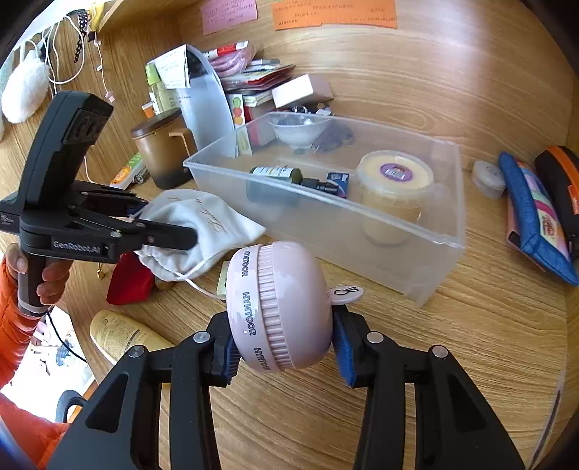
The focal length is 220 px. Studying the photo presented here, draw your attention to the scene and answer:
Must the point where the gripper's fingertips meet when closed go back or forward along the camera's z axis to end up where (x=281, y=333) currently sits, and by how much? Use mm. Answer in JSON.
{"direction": "back", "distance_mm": 54}

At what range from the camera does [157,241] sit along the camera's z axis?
14.4 centimetres

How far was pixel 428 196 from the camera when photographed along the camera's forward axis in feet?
0.456

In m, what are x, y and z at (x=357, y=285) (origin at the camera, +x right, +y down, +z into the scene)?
(0.060, 0.037, 0.176)

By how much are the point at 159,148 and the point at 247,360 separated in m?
0.312

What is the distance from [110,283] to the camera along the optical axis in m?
0.191

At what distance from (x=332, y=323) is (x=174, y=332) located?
5.72 inches

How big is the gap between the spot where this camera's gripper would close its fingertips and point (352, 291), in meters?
0.040

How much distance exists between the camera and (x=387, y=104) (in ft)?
0.918

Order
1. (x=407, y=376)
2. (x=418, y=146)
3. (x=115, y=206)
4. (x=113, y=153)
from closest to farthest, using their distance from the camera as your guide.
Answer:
(x=407, y=376), (x=115, y=206), (x=418, y=146), (x=113, y=153)

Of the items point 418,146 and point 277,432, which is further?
point 418,146

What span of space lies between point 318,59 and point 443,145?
25.1 centimetres

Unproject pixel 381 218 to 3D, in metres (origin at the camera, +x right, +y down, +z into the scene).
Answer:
(0.055, -0.013, 0.120)

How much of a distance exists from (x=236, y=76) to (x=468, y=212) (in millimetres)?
378

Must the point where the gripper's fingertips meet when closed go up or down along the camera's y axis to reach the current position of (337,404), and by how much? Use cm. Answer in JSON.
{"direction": "down", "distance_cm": 7.2}

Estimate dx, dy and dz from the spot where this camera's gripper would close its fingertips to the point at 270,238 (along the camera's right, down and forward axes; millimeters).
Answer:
(-16, -38, 94)

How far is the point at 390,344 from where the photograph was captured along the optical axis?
0.069m

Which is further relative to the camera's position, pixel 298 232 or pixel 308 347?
pixel 298 232

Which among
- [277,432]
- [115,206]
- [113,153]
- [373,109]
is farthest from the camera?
[113,153]

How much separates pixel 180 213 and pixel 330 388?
0.172 metres

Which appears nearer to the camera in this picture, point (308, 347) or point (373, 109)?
point (308, 347)

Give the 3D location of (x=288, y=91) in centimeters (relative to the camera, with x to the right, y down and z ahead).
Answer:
(0.5, -22.5, 28.6)

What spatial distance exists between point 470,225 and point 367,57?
281mm

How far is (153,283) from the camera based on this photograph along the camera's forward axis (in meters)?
0.201

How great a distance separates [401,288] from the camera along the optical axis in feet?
0.511

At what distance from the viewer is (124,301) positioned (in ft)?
0.591

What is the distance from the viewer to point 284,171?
0.221 meters
